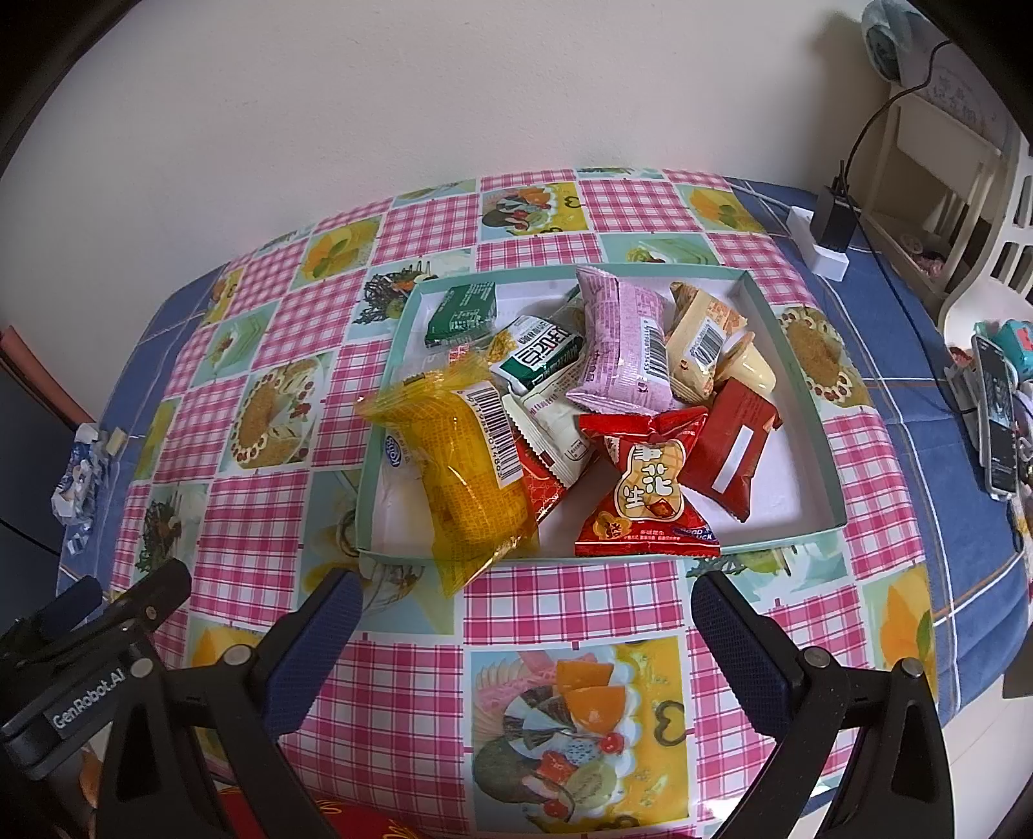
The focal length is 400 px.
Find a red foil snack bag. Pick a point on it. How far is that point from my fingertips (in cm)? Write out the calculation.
Where the fingertips would meet: pixel (526, 563), depth: about 12.9 cm
Red foil snack bag: pixel (647, 514), depth: about 18.2 cm
Forward = object depth - fingertip depth = 18.2 - 12.9 = 5.3 cm
Right of the fingertips: about 5.8 cm
Down from the fingertips: about -0.8 cm
Straight-line distance = sqrt(forward^2 + right^2 + down^2) = sqrt(5.3^2 + 5.8^2 + (-0.8)^2) = 7.9 cm
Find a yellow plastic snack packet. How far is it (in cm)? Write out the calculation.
Position in the image: (450, 415)
Edge pixels: (416, 376), (503, 555)
Span in pixels = sqrt((503 - 416)^2 + (555 - 376)^2) = 199 px
Physical span: about 9.2 cm
Distance = focal length * physical span / span in pixels = 400 * 9.2 / 199 = 18.5 cm
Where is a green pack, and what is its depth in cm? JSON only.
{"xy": [464, 315], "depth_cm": 26.8}
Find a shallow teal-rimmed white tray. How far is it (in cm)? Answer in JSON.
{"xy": [798, 494], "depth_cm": 21.5}
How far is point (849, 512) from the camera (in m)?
0.201
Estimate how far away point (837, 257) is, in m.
0.292
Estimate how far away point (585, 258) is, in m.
0.346
